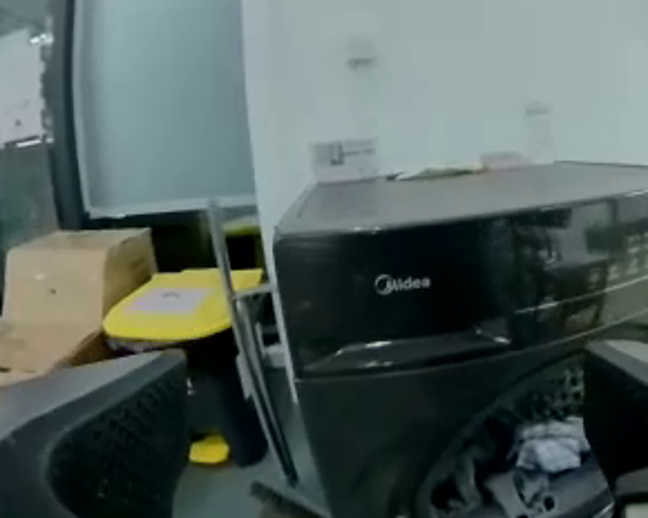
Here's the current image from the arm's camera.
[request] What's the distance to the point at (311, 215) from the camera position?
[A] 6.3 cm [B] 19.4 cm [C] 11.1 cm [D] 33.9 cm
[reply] D
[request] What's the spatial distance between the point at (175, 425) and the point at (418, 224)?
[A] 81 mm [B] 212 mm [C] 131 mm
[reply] B
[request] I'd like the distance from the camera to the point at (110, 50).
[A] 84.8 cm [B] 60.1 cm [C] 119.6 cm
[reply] C
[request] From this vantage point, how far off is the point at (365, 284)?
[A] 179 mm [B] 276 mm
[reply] B
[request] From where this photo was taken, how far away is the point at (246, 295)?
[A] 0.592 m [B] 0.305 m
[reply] A
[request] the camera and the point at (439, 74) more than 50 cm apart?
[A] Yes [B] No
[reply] A
